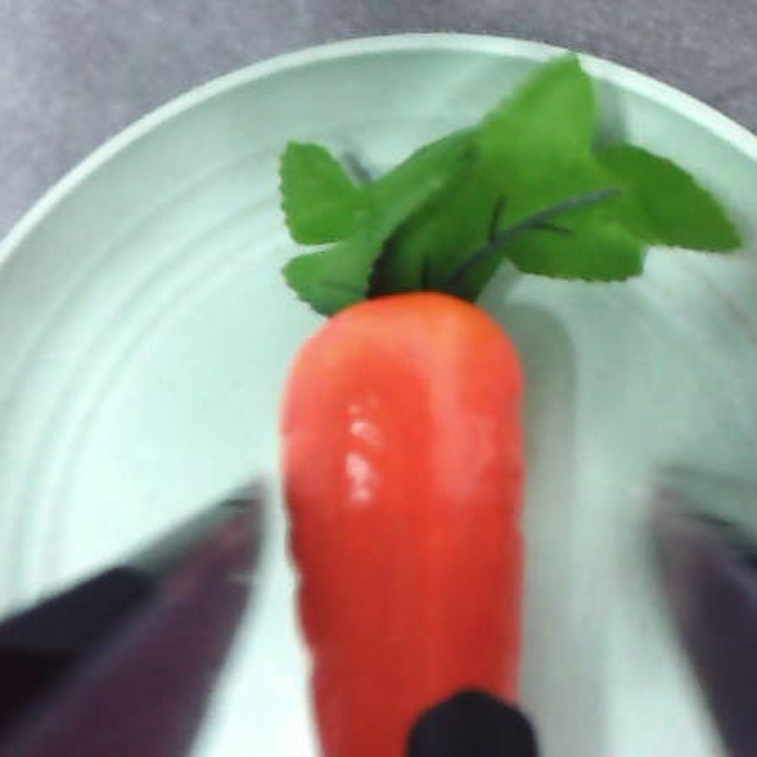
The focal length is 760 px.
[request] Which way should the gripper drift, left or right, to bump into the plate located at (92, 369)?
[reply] left
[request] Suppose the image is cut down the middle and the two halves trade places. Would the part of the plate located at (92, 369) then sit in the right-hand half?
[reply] yes
